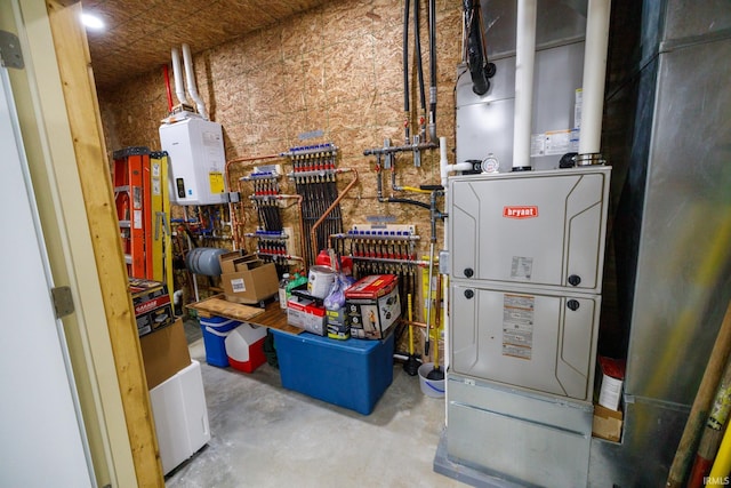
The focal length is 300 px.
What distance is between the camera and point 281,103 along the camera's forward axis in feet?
9.59

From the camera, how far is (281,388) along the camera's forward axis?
2.51m

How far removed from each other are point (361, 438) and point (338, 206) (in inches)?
72.3

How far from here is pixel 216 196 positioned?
3244 mm

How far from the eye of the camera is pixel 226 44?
121 inches

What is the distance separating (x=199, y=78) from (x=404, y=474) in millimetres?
4093

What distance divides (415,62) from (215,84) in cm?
224

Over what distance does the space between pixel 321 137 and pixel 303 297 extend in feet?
4.83

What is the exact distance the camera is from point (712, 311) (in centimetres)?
120

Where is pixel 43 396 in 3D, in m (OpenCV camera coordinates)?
(-1.19, 0.56, 1.10)

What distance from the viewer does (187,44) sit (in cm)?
305

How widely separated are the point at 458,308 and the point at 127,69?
454 centimetres

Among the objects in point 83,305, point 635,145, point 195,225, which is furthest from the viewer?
point 195,225

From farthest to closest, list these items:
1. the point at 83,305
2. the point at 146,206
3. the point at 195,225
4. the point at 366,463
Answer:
the point at 195,225
the point at 146,206
the point at 366,463
the point at 83,305

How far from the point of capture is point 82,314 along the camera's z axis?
1.11 m

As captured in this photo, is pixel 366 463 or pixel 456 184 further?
pixel 366 463

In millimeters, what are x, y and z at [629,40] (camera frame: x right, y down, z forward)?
(1387, -1066, 1569)

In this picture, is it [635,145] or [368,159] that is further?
[368,159]

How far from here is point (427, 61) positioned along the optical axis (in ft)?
7.47

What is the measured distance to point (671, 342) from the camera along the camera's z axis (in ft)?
4.16

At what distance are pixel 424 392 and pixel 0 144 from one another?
2.62 meters

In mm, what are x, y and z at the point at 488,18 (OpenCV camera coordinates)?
(725, -1328, 1766)

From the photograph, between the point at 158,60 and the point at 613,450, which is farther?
the point at 158,60
